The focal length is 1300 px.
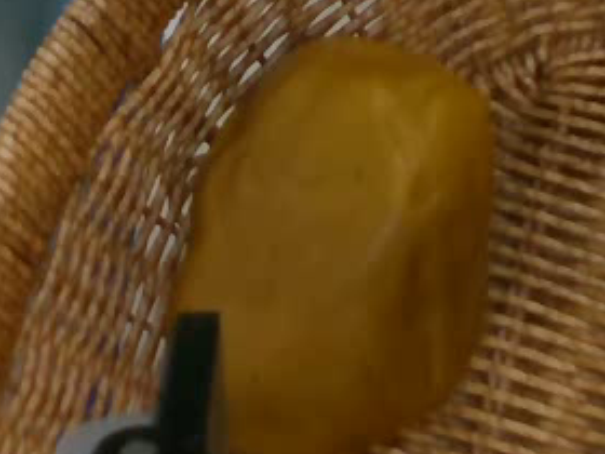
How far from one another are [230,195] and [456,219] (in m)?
0.05

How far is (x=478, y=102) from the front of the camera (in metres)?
0.27

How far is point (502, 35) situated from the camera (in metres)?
0.31

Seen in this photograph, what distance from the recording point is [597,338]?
0.939 feet

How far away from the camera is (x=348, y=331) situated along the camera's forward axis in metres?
0.25

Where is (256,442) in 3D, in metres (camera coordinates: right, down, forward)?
(-0.009, 0.041, 0.257)

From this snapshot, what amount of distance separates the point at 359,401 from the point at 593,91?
96 mm

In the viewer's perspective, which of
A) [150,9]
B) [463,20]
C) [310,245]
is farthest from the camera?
[463,20]

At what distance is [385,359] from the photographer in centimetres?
25.3

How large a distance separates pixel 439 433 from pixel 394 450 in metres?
0.01

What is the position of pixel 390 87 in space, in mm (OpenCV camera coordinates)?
(18, -28, 263)

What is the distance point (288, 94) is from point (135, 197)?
46mm

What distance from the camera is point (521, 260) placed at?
0.969 feet

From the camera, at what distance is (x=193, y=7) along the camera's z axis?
0.931 ft

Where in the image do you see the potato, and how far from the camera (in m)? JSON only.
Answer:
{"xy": [340, 241], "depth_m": 0.252}

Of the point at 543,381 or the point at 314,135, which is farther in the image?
the point at 543,381

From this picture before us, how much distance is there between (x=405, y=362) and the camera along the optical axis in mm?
255

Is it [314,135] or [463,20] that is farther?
[463,20]
